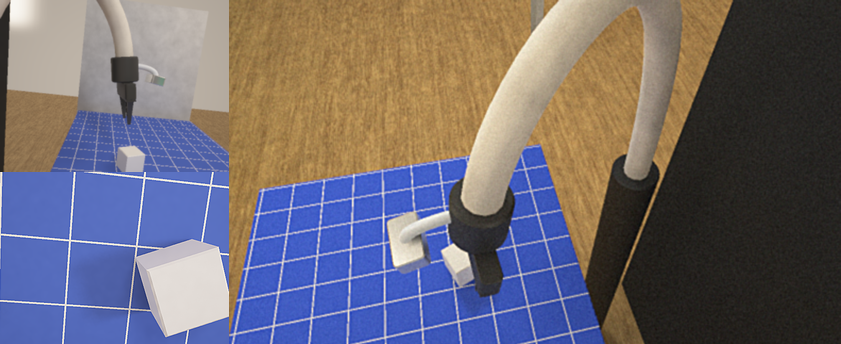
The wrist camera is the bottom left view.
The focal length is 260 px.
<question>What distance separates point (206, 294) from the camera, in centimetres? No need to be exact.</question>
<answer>Roughly 17 centimetres from the viewpoint.</answer>
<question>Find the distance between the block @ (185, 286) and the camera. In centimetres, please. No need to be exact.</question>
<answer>Roughly 17 centimetres.</answer>
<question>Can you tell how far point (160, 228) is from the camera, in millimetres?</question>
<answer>Roughly 208 millimetres from the viewpoint.</answer>
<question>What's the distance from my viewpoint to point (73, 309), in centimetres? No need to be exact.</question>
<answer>Point (73, 309) sits about 21 centimetres away.</answer>
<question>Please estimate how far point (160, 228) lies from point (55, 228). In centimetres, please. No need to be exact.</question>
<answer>Estimated: 8 centimetres.</answer>
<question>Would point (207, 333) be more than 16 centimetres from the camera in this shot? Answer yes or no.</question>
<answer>Yes</answer>
